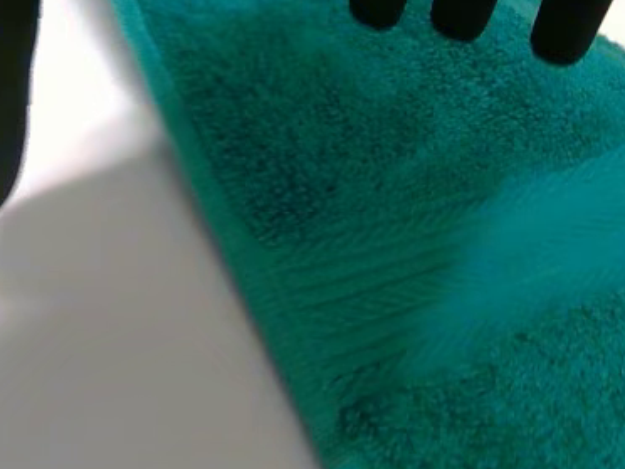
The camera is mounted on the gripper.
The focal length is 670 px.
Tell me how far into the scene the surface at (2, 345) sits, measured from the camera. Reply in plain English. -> Estimated at 14.4 cm.
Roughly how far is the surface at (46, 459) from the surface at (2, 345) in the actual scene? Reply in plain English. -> Around 2.6 cm, point to point.
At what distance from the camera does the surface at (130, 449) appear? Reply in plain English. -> Looks like 14.3 cm.
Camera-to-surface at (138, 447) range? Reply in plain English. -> I'd estimate 14.4 cm.
